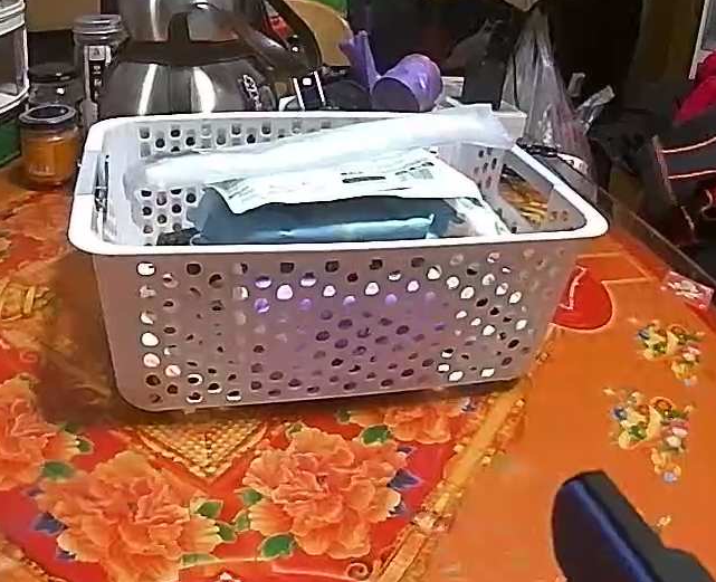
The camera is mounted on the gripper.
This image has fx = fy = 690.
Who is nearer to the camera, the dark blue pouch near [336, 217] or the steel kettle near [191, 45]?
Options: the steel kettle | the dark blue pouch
the dark blue pouch
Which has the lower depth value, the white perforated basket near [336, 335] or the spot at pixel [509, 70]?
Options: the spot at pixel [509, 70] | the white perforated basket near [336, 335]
the white perforated basket near [336, 335]
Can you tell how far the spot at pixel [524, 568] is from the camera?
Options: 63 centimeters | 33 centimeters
33 centimeters
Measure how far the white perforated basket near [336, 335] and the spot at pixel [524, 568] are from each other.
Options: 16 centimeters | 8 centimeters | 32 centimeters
16 centimeters
